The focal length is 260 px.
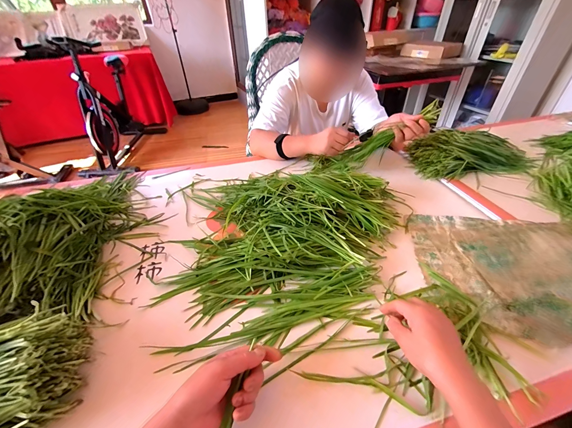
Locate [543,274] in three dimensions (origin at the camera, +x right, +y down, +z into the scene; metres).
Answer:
(0.453, 0.106, 0.451)

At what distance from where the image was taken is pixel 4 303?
15.06 inches

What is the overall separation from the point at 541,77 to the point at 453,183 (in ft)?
7.06

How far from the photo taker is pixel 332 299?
1.419 feet

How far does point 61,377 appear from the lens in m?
0.32

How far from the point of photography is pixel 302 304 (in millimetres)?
429

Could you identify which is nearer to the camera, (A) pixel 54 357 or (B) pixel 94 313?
(A) pixel 54 357

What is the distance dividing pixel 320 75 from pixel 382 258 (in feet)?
2.17

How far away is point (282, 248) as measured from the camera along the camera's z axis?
48.7cm

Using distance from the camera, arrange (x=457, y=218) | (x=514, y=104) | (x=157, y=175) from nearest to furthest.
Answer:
(x=457, y=218), (x=157, y=175), (x=514, y=104)

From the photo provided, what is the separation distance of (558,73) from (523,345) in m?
2.55

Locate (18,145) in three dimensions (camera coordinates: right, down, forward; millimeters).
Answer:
(-1988, -512, 1915)

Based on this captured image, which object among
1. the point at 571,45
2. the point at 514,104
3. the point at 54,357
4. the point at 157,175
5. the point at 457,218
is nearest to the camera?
the point at 54,357

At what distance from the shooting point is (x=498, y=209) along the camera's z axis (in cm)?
60.6

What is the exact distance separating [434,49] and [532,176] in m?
1.72

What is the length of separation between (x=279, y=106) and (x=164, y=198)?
0.47 m

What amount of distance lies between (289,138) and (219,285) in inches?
19.57

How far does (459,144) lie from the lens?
2.263ft

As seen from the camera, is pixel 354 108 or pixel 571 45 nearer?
pixel 354 108

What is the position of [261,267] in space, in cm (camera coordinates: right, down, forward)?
(-4.5, 9.8, 47.3)

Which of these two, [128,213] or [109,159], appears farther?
[109,159]

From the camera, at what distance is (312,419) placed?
32.1cm

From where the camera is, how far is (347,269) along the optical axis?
0.46 metres
